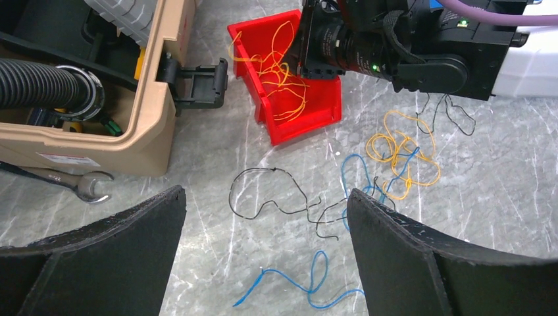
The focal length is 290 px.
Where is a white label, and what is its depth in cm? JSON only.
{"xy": [72, 160], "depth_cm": 33.6}
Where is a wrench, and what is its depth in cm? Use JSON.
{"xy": [80, 184], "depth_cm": 38.2}
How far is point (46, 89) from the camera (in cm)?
28.2
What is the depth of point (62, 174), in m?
0.381
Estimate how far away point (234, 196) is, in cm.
41.1
